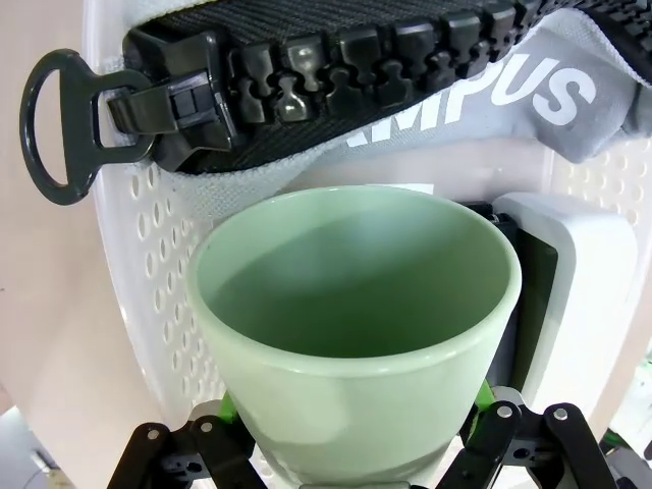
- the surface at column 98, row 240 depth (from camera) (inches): 6.2
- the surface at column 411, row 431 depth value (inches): 2.9
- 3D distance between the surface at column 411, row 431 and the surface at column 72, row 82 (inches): 4.5
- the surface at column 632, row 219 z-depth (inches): 5.2
